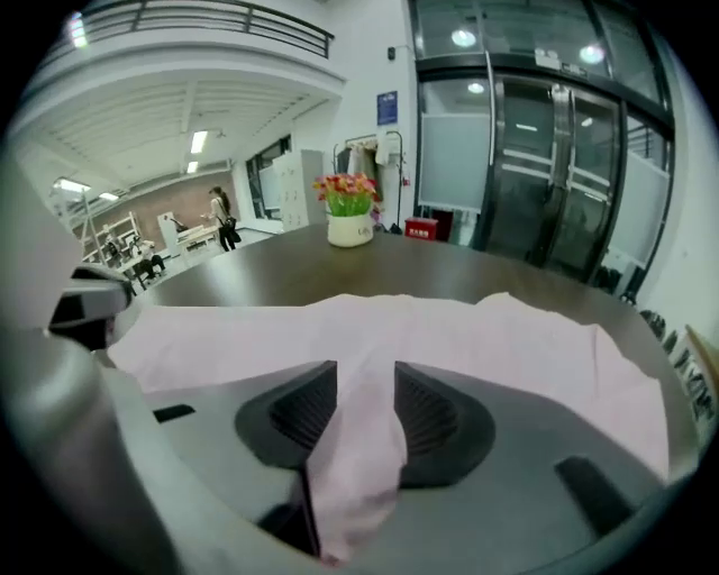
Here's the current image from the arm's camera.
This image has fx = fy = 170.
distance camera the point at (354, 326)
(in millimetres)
186 mm.

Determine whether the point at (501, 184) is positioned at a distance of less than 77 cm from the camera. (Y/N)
N.

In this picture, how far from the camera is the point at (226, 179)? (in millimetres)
4759 mm.

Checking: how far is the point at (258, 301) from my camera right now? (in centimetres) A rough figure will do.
25 cm.

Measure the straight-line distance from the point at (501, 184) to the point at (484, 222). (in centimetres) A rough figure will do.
51 cm.

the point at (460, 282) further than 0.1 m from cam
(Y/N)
Y.

